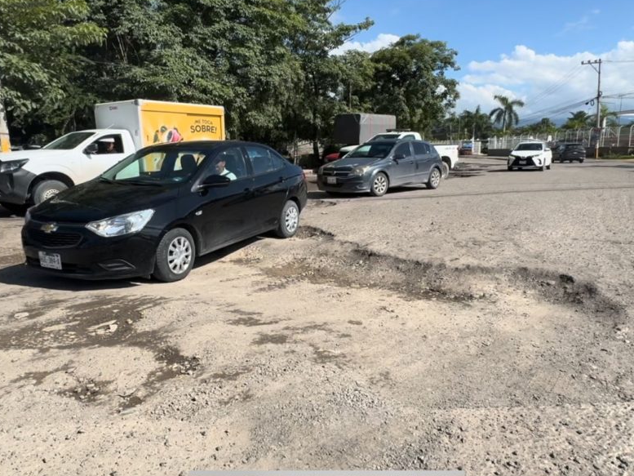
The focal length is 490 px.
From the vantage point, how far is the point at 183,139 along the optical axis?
13.5 meters

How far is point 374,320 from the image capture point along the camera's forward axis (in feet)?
13.7

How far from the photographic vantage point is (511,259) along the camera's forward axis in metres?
5.67

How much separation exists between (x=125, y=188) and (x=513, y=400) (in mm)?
4713

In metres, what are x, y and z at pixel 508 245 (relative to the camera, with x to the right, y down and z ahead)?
(2.53, 0.10, 6.31)

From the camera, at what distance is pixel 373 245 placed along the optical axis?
6781mm

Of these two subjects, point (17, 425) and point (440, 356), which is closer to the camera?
point (17, 425)

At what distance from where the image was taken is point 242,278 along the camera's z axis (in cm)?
571

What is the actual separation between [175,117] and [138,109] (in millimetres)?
1327

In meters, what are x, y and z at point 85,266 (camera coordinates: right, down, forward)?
(-2.30, 0.28, 4.93)

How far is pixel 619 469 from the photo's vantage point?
2.21 meters

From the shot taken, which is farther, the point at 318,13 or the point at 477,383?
the point at 318,13

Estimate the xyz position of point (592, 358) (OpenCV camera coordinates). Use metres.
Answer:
(1.91, 0.84, 3.29)

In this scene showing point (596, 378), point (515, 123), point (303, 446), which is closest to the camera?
point (303, 446)

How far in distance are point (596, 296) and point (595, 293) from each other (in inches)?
3.0

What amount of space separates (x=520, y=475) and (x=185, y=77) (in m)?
16.1

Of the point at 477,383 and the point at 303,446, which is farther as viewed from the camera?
the point at 477,383

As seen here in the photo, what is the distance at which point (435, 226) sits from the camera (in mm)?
7858

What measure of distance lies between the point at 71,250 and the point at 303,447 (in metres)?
3.55

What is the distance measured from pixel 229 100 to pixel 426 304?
15.8 meters

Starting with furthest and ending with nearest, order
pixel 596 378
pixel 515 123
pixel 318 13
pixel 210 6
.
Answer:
1. pixel 515 123
2. pixel 318 13
3. pixel 210 6
4. pixel 596 378

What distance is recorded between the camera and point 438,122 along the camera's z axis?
3785 centimetres

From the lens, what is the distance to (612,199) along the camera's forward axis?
932cm
